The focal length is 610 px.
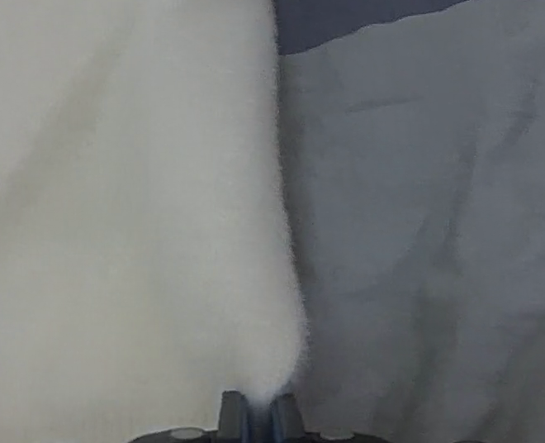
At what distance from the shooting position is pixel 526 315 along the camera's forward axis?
0.635ft

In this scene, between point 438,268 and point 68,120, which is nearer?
point 438,268

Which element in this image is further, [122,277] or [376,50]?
[376,50]

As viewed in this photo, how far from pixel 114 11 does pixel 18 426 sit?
0.639ft

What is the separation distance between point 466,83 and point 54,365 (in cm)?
19.2

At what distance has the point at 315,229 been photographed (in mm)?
236

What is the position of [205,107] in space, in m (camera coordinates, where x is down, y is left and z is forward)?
(-0.038, 0.022, 0.200)

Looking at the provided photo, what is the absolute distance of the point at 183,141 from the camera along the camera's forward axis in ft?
0.64

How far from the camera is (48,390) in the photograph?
19.9 cm

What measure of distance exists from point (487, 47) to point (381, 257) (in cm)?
10.1

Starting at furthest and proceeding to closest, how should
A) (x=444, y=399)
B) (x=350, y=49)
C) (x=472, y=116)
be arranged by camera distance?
(x=350, y=49), (x=472, y=116), (x=444, y=399)

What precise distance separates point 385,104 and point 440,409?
4.94 inches

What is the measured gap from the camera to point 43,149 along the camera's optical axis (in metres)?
0.26

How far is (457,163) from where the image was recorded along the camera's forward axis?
0.744 ft

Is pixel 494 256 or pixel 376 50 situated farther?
pixel 376 50

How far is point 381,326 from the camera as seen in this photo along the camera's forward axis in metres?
0.21

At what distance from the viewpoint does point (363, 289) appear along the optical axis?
0.719ft

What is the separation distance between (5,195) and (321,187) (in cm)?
13.8

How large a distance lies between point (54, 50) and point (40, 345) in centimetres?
15.8

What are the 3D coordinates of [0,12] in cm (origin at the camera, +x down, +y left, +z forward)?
(-12.8, 16.1, 32.7)

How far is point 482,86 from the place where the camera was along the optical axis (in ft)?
0.76

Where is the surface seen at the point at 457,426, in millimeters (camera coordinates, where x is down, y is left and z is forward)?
(64, -59, 180)

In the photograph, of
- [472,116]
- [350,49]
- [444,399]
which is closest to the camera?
[444,399]
